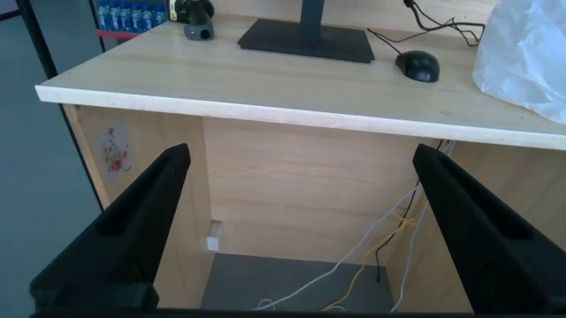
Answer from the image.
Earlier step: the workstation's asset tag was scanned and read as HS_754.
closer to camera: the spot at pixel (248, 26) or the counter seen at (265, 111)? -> counter seen at (265, 111)
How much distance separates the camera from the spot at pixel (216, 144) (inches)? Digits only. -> 33.7
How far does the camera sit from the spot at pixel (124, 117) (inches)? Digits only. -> 16.4
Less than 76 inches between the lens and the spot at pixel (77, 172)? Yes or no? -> yes
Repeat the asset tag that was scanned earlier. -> HS_754
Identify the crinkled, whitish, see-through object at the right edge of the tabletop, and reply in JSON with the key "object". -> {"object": "plastic bag"}
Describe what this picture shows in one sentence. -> A gripper's two dark fingers reach toward a light wooden desk with several items on top, and loose cables hang in the open space beneath it.
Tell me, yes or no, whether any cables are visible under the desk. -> Yes, there are cables.
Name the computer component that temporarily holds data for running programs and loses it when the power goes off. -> RAM
